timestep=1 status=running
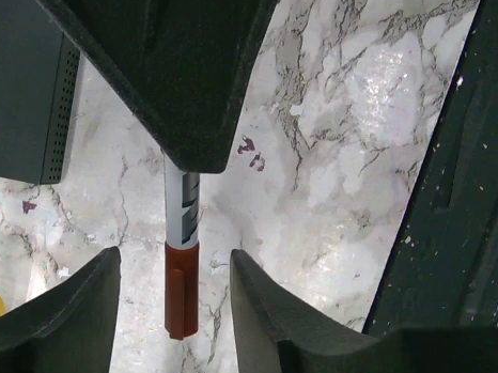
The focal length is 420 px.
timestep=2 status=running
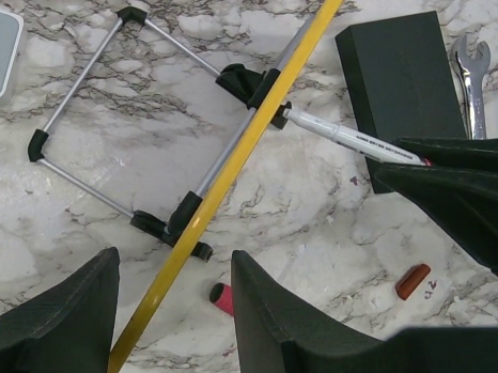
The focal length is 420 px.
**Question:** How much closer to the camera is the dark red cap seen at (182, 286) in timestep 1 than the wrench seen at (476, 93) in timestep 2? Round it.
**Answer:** 0.30 m.

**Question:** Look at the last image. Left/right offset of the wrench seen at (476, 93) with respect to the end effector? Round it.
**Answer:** Right 0.30 m.

